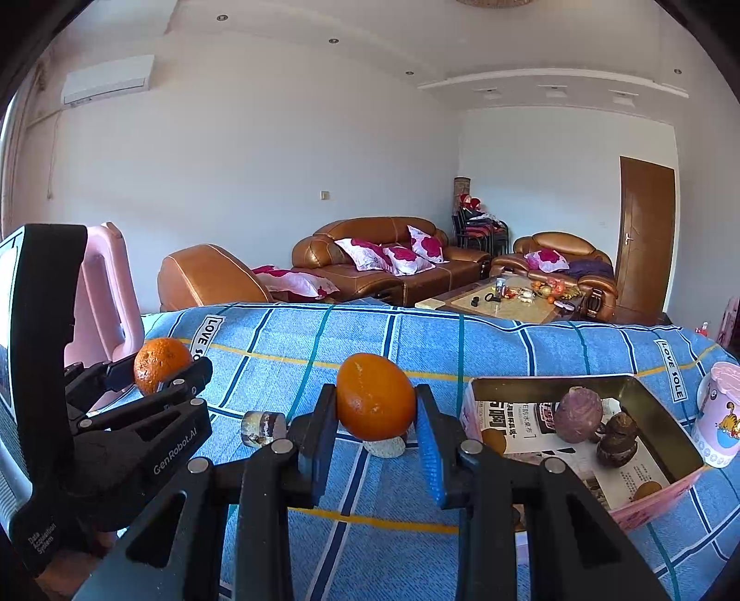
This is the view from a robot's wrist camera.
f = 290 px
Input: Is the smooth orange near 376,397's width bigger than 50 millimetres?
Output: No
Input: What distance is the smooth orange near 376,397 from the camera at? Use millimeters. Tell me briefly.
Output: 104 millimetres, roughly.
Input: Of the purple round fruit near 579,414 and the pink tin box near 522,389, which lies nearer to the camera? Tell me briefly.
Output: the purple round fruit
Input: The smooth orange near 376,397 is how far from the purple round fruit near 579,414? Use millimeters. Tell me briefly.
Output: About 188 millimetres apart.
